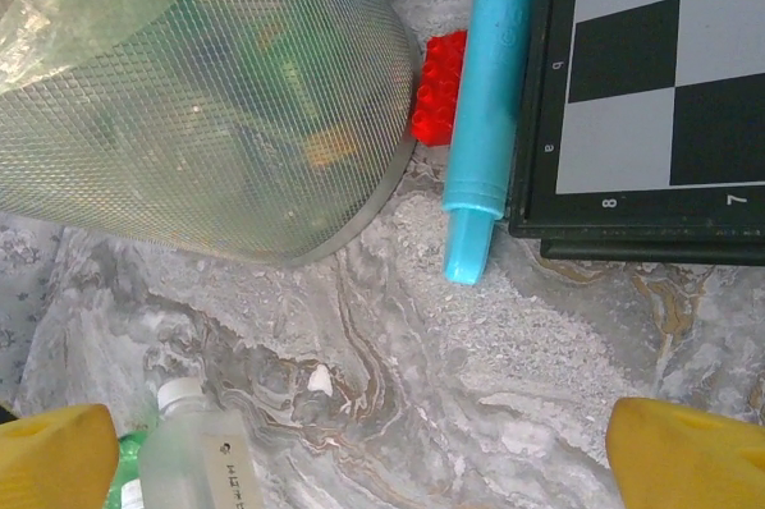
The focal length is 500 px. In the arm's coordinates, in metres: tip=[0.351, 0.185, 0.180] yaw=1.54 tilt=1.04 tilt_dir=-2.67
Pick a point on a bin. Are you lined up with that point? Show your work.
Bin: at (204, 96)
Going straight down, the gripper lands at: (609, 439)
Offset right in the image ~ -0.091 m
Offset up in the image ~ 0.134 m
Image right, in the arm's axes = (cos(yaw), sin(yaw)) = (cos(1.54), sin(1.54)) = (0.031, 1.000)
Image up, in the arm's axes = (-sin(yaw), cos(yaw)) = (-1.000, 0.031)
Move = offset right * image right + offset up * image up = -0.091 * (0.031, 1.000) + 0.134 * (-1.000, 0.031) = (-0.137, -0.087) m
Goal = tip + move = (0.351, 0.185) + (-0.137, -0.087) = (0.214, 0.098) m
Distance to move = sqrt((-0.137)**2 + (-0.087)**2) = 0.162 m
Lined up (within 0.02 m)? 0.162 >= 0.02, so no
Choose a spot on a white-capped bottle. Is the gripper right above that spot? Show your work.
White-capped bottle: at (195, 472)
Going straight down, the gripper lands at: (609, 439)
Offset right in the image ~ -0.222 m
Offset up in the image ~ -0.012 m
Image right, in the arm's axes = (cos(yaw), sin(yaw)) = (cos(1.54), sin(1.54)) = (0.031, 1.000)
Image up, in the arm's axes = (-sin(yaw), cos(yaw)) = (-1.000, 0.031)
Move = offset right * image right + offset up * image up = -0.222 * (0.031, 1.000) + (-0.012) * (-1.000, 0.031) = (0.005, -0.222) m
Goal = tip + move = (0.351, 0.185) + (0.005, -0.222) = (0.356, -0.037) m
Distance to move = sqrt(0.005**2 + (-0.222)**2) = 0.222 m
Lined up (within 0.02 m)? 0.222 >= 0.02, so no
